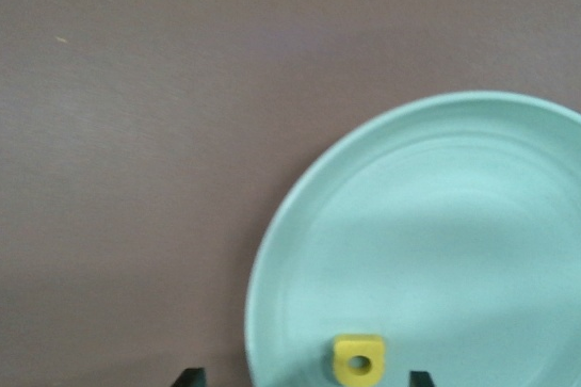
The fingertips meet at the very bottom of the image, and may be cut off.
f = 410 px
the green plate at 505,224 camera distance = 195 mm.
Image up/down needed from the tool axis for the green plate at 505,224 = Up.
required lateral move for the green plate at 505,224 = Right.
